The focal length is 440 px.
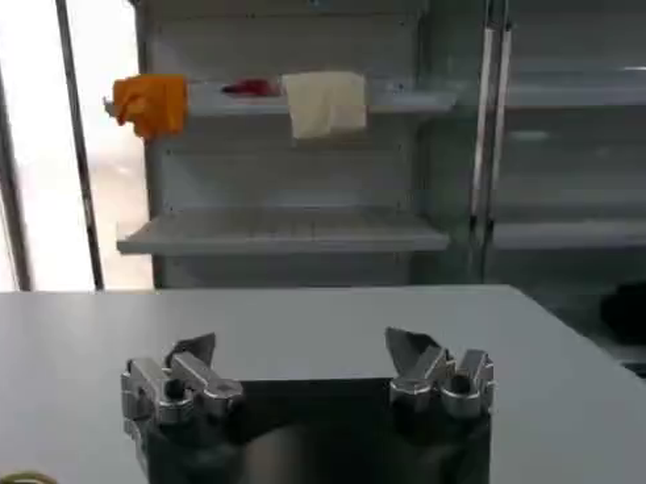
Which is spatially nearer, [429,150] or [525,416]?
[525,416]

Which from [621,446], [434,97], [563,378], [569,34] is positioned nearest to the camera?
[621,446]

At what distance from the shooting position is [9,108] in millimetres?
1621

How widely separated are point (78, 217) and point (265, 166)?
855 millimetres

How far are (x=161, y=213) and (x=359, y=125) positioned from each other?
0.783 metres

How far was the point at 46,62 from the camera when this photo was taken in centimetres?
157.7

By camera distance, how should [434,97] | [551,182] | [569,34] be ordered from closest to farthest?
[434,97] < [569,34] < [551,182]

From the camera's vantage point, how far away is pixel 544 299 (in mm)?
1586

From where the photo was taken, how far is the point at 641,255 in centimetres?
156.7

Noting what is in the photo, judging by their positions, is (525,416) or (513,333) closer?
(525,416)

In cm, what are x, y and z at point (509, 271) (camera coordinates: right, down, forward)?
(64.5, 10.4, 155.5)

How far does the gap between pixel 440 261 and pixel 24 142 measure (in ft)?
5.356

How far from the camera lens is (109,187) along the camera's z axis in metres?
1.644

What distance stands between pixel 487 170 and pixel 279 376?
2.662 ft

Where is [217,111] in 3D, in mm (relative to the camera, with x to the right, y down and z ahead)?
(-272, -335, 1107)

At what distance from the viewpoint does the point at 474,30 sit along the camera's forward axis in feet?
3.369

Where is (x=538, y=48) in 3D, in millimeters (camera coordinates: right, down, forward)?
(656, -591, 1379)

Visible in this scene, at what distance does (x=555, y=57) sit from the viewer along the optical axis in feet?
4.564

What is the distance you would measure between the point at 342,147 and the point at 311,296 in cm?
94.3

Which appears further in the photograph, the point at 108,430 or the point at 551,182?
the point at 551,182

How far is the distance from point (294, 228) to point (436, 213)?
1.408ft

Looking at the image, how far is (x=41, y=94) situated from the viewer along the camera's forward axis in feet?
5.266

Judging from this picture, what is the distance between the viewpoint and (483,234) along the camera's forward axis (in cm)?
107.8
